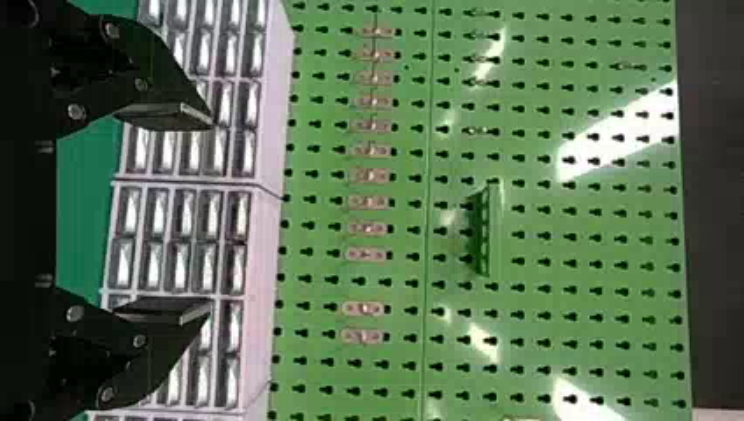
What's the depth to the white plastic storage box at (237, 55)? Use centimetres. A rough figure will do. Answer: Looks like 60 cm.
